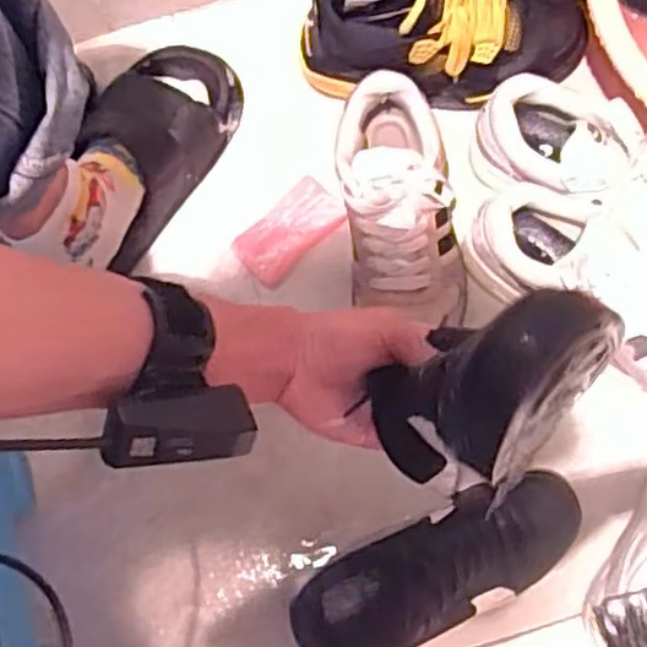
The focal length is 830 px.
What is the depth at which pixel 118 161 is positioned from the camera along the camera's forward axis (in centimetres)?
71.3

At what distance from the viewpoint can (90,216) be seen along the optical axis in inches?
26.52

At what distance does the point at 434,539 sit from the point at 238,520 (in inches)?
7.09

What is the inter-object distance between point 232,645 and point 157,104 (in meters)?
0.482

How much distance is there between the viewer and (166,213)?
759 millimetres

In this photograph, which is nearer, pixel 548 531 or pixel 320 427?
pixel 320 427

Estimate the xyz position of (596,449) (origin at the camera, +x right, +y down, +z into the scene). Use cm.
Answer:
(24.4, 11.3, 73.0)

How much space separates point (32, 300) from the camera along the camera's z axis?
1.202 feet

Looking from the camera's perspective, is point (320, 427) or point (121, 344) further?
point (320, 427)

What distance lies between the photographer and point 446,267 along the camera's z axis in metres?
0.719

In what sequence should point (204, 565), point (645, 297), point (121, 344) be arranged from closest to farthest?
point (121, 344), point (645, 297), point (204, 565)

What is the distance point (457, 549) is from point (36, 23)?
48.0 cm

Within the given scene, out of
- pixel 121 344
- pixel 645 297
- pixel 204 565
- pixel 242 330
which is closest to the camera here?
pixel 121 344

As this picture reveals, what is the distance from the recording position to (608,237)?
65.7 cm

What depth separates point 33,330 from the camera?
36.7cm

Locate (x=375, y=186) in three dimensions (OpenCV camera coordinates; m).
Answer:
(0.044, -0.113, 0.687)

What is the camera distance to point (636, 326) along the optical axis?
0.675 metres

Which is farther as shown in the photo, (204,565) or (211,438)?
(204,565)

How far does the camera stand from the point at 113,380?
0.397 meters

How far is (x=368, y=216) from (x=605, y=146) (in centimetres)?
20.3

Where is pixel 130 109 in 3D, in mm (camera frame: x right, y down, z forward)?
(-171, -189, 747)

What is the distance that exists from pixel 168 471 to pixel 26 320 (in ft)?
1.302

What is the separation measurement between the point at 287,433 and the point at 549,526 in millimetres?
239
